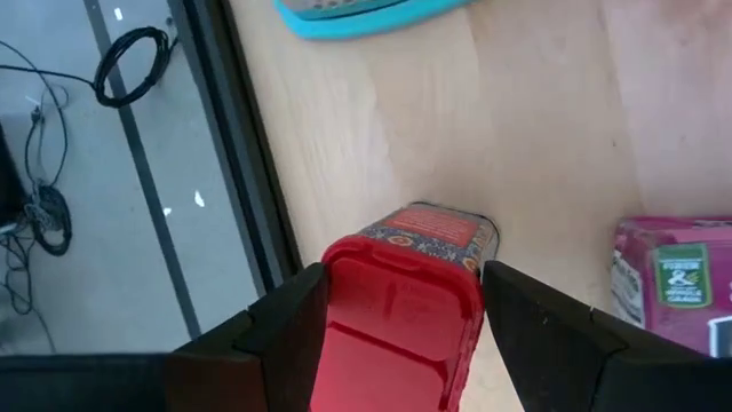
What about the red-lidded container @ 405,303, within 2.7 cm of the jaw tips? yes
